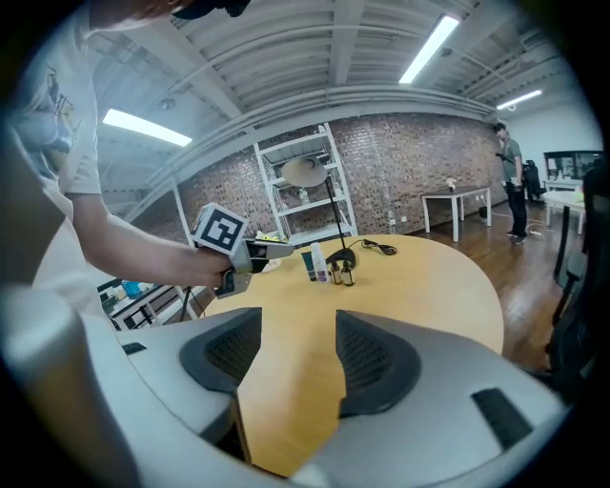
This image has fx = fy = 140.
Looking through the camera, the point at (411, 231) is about 2.4 meters away.
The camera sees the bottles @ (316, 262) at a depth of 0.5 meters.
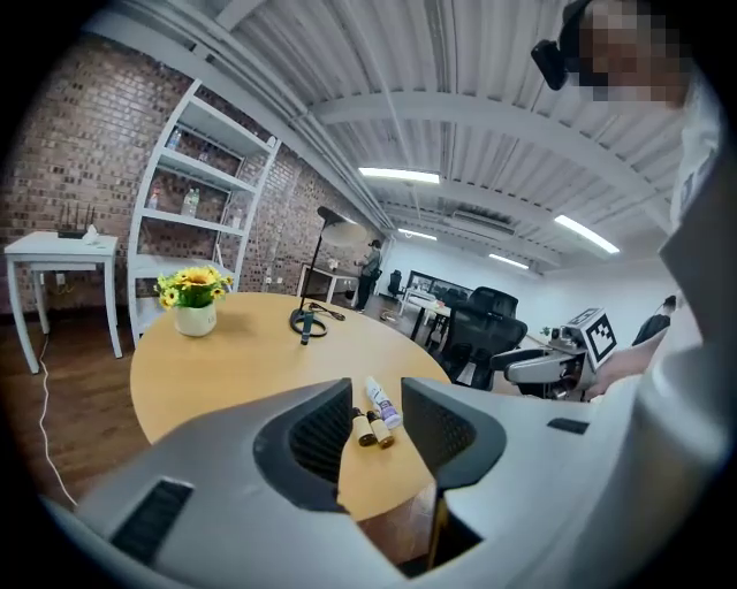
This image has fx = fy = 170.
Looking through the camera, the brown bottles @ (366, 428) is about 0.3 meters away.
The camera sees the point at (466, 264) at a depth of 4.8 meters.
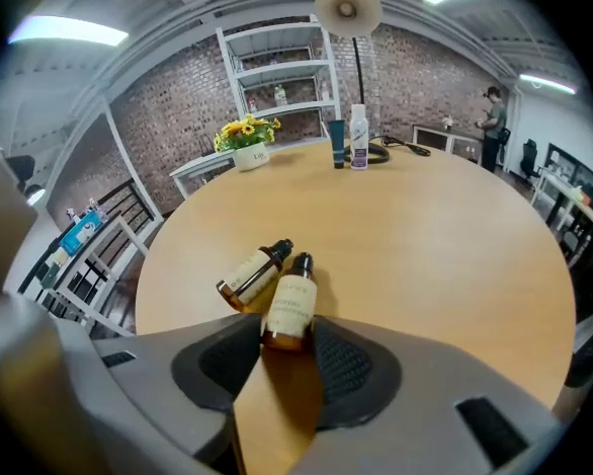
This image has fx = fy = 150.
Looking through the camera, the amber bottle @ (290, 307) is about 0.1 meters away.
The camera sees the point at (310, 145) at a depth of 0.7 meters.
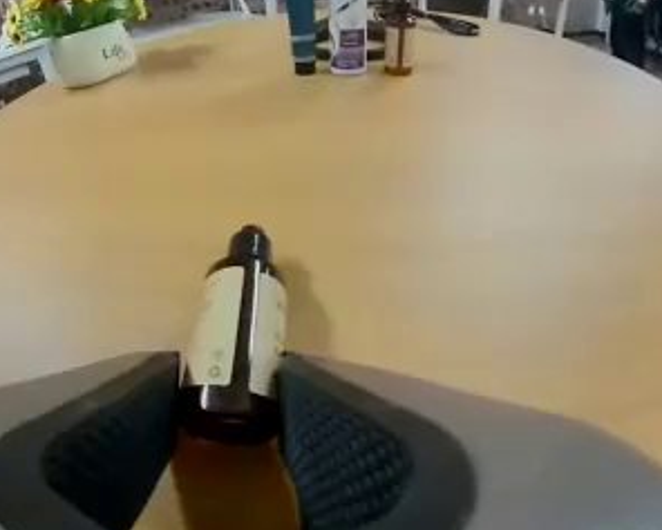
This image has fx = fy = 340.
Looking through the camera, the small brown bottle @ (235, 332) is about 0.1 meters away.
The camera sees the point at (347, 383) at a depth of 0.1 meters.
